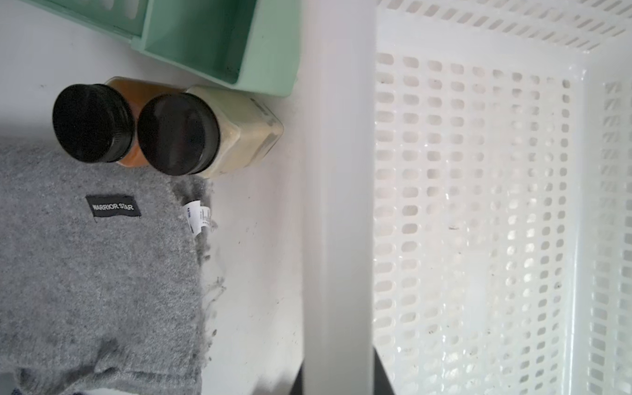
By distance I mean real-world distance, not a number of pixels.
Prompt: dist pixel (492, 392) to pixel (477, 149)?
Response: about 152 millimetres

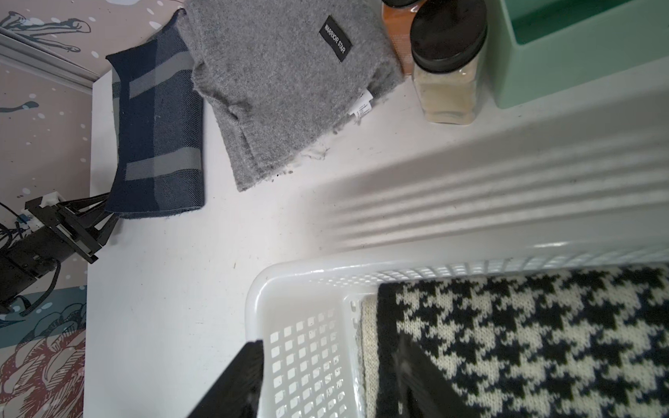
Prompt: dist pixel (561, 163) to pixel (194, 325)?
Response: about 464 millimetres

